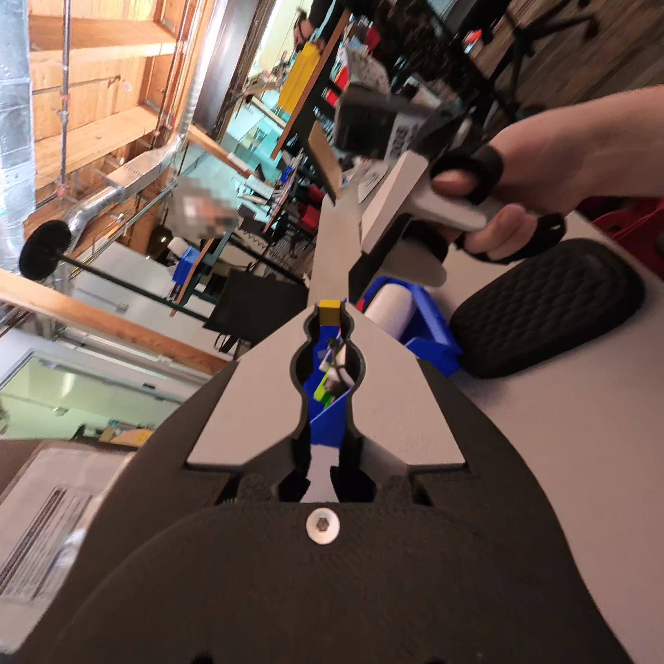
Question: I want to know how far the spot at pixel (x=122, y=369) is from the camera.
Answer: The camera is 375.4 centimetres from the spot at pixel (x=122, y=369).

Question: Tell which is farther away: the spot at pixel (x=43, y=501) or the spot at pixel (x=588, y=168).
Answer: the spot at pixel (x=43, y=501)

Question: What is the depth value of the spot at pixel (x=372, y=182)?
Answer: Approximately 113.5 centimetres.

Question: What's the z-distance of the spot at pixel (x=442, y=366) from the camera?
Answer: It's 36.4 centimetres away.

Question: How much greater is the camera distance to the spot at pixel (x=458, y=29) than to the spot at pixel (x=652, y=663)?
Answer: 133.3 centimetres.

Question: Report the point-to-point distance between the spot at pixel (x=122, y=369) and the spot at pixel (x=652, y=663).
Answer: approx 469.8 centimetres

Question: I need the actual distance from the spot at pixel (x=43, y=501) to the spot at pixel (x=442, y=366), not the on-screen one.
Answer: Best guess: 60.4 centimetres.

